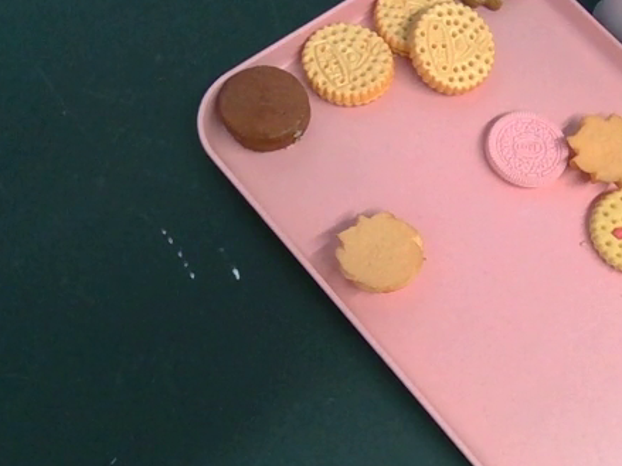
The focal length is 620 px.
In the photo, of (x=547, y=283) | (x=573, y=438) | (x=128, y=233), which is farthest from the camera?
(x=128, y=233)

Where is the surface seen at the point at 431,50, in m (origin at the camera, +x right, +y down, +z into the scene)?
(0.064, -0.096, 0.324)

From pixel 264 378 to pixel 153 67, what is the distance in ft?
0.58

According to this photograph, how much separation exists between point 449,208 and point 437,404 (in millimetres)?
99

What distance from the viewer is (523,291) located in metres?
0.29

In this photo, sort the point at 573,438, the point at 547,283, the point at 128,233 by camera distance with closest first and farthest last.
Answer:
the point at 573,438, the point at 547,283, the point at 128,233

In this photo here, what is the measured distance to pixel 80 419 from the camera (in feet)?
0.94

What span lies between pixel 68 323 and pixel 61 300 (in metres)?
0.01

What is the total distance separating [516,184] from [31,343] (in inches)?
9.58

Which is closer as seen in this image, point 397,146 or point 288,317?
point 288,317

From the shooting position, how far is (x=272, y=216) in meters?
0.31

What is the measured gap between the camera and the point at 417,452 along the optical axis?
27.0 cm

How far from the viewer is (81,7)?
14.49 inches

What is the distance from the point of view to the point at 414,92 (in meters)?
0.34

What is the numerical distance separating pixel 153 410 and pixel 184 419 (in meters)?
0.01

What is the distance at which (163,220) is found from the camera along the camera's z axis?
1.047ft

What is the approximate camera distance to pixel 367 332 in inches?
10.95

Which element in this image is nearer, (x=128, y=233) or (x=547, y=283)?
(x=547, y=283)

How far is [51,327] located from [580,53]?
0.31 metres

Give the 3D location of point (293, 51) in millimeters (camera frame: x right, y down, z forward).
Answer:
(-7, -97, 344)

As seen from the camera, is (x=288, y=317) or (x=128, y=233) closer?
(x=288, y=317)

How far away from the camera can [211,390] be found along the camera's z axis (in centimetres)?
28.7

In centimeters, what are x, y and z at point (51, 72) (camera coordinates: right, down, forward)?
(-13.1, -8.2, 35.3)
